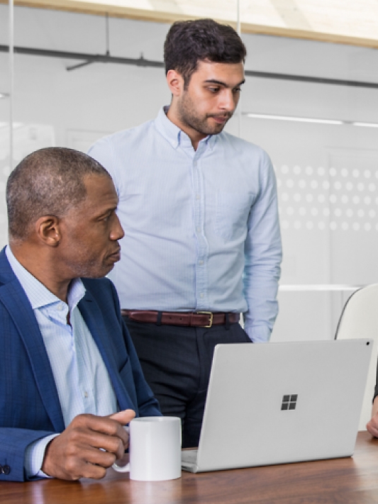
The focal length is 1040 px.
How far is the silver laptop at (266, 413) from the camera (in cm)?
166.6
